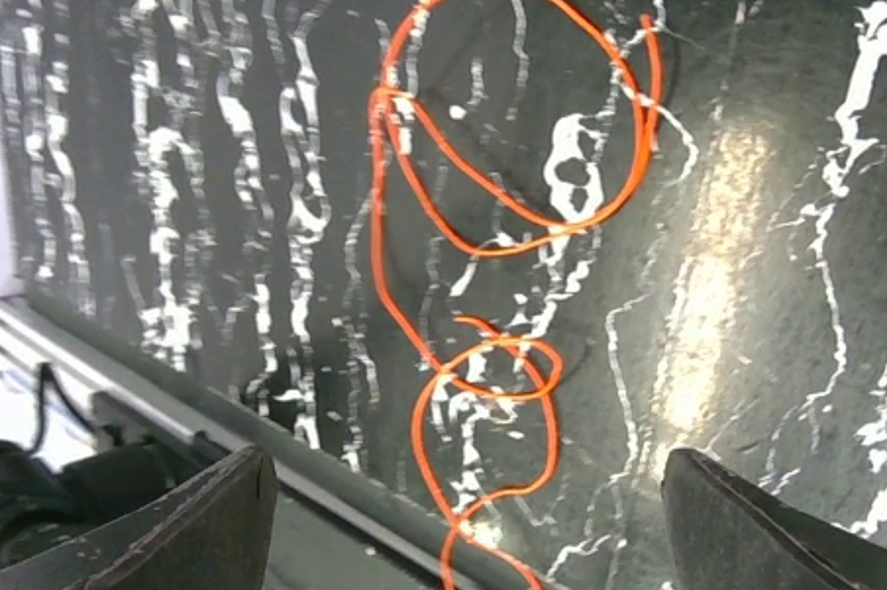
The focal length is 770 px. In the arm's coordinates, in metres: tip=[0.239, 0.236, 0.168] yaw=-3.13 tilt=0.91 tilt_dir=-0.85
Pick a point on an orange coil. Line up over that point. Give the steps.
Orange coil: at (383, 98)
Where the gripper would land: (760, 338)
Error right in the image ≈ -0.175 m
Error up in the image ≈ 0.091 m
Image right, in the arm's axes = (cos(yaw), sin(yaw)) = (cos(-3.13), sin(-3.13)) = (-1.000, -0.012)
Image up, in the arm's axes = (-sin(yaw), cos(yaw)) = (0.012, -1.000)
Move = error right × image right + error up × image up = -0.175 × (-1.000, -0.012) + 0.091 × (0.012, -1.000) = (0.176, -0.089) m
New position = tip + move = (0.239, 0.236) + (0.176, -0.089) = (0.415, 0.147) m
Length of the move = √(0.176² + (-0.089)²) = 0.197 m
Lined up before moving (within 0.02 m)? 0.197 ≥ 0.02, so no
